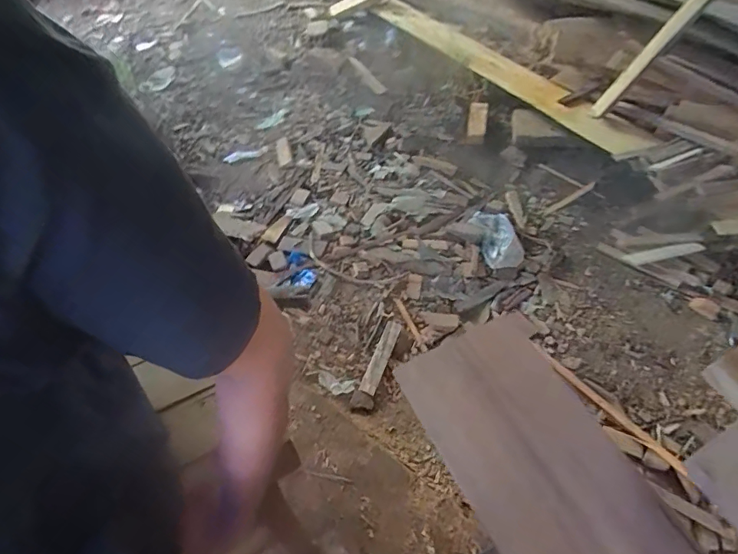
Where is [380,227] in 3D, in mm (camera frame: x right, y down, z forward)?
(35, -156, 1483)

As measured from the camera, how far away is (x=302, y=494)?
0.968 metres

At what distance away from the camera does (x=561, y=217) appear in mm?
1528

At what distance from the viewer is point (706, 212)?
1.457 metres

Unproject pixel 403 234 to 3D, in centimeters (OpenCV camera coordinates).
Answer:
(10.6, -13.2, 146.2)

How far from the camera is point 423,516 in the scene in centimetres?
93.5

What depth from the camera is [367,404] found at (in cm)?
110.8

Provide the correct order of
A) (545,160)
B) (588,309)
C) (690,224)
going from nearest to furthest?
(588,309) < (690,224) < (545,160)

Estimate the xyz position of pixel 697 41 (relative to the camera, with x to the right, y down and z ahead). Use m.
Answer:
(1.083, -0.774, 1.551)

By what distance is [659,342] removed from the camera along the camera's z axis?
4.076 ft

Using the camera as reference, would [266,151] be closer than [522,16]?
Yes

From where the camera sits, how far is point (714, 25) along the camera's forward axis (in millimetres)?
1482

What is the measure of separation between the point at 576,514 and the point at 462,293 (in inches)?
39.77

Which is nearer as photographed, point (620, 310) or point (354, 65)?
point (620, 310)

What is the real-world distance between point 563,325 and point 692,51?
1.047 m

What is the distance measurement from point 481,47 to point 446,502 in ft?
6.205

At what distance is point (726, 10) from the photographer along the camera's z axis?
4.630ft

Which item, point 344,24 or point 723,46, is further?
point 344,24

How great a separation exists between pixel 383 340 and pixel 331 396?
0.672ft

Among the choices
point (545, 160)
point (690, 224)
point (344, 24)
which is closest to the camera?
point (690, 224)

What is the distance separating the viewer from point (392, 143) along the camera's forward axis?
71.43 inches

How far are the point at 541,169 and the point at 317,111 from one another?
94.5 cm

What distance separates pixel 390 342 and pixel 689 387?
73.7cm
